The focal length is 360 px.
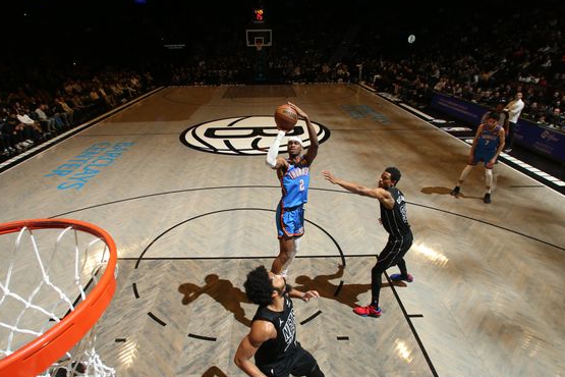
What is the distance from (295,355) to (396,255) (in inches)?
80.4

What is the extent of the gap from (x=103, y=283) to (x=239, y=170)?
7.46 meters

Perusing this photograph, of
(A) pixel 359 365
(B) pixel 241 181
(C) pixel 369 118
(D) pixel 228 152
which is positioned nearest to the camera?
(A) pixel 359 365

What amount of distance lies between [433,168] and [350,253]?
4972mm

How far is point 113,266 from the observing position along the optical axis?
217 centimetres

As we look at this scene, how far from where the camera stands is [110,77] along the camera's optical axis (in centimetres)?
2096

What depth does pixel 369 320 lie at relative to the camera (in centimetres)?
443

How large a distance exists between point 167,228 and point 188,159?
159 inches

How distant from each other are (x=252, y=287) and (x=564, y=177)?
9.78m

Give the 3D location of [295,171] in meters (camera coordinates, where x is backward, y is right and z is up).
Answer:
(-4.43, 0.16, 0.20)

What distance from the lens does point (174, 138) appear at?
12336mm

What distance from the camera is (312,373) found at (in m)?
3.07

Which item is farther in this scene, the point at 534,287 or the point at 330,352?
the point at 534,287

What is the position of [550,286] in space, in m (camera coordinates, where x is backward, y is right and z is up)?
(-5.25, 3.88, -1.44)

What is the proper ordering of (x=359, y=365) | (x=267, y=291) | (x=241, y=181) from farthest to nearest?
(x=241, y=181) → (x=359, y=365) → (x=267, y=291)

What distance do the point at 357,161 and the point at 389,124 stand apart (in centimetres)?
463

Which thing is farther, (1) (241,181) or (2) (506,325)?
(1) (241,181)

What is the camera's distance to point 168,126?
45.4 feet

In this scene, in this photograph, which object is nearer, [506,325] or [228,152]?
[506,325]

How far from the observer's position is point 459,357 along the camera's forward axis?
157 inches

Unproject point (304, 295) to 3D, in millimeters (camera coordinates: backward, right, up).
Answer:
(-3384, 212, -1042)

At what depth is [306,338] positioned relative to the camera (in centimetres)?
413

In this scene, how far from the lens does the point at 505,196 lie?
320 inches
